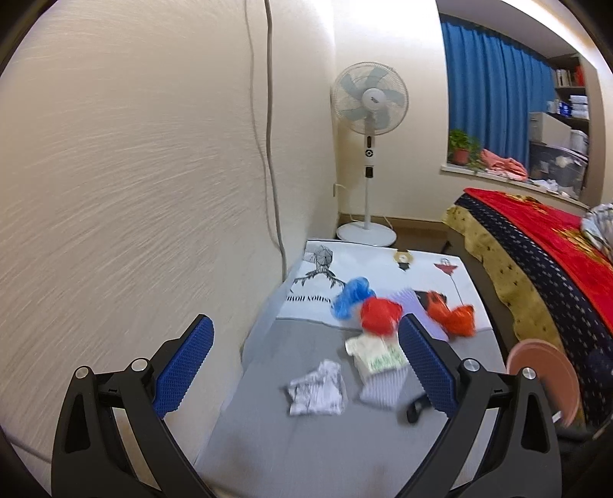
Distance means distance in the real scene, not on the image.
> How much distance lies between the spot at pixel (x=291, y=60) and the spot at pixel (x=177, y=426), point to point?
It's about 691 millimeters.
> The spot at pixel (x=291, y=60) or the spot at pixel (x=464, y=125), which one's closer?
The spot at pixel (x=291, y=60).
> how far between the spot at pixel (x=422, y=177) and the spot at pixel (x=400, y=86)
Just about 689 millimeters.
> Kindly provide the distance between the spot at pixel (x=407, y=146) and the spot at pixel (x=364, y=334).
Straight line: 1436 millimeters.
> Estimate the distance from the camera to the spot at pixel (x=400, y=86).
Looks like 978 millimeters.
> Report the depth value at the spot at pixel (x=422, y=177).
The spot at pixel (x=422, y=177) sits about 1468 millimeters away.
> Estimate the distance from the camera to the spot at pixel (x=177, y=426).
171 millimeters.
> Which has the larger depth value, the spot at pixel (x=407, y=146) or the spot at pixel (x=364, y=334)?
Looks like the spot at pixel (x=407, y=146).
